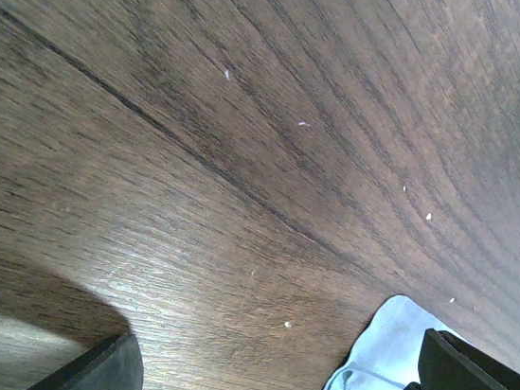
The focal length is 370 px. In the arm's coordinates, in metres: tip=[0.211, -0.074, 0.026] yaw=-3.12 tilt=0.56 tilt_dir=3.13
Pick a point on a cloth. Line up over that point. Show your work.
Cloth: pixel (362, 389)
Going straight down, the gripper lands at: (240, 305)
Gap right in the picture ~ 0.058 m
Gap up in the picture ~ -0.075 m
Picture right, in the arm's axes = (cos(yaw), sin(yaw)) = (cos(-3.12), sin(-3.12)) = (-1.000, -0.022)
Picture up, in the arm's axes = (-sin(yaw), cos(yaw)) = (0.022, -1.000)
Move = gap right * picture right + gap up * picture up = 0.058 * (-1.000, -0.022) + (-0.075) * (0.022, -1.000) = (-0.060, 0.074) m
Target = tip + move = (0.211, -0.074) + (-0.060, 0.074) = (0.151, 0.000) m
Distance to move = sqrt((-0.060)**2 + 0.074**2) = 0.095 m
Lined up already (within 0.02 m)? 0.095 >= 0.02, so no
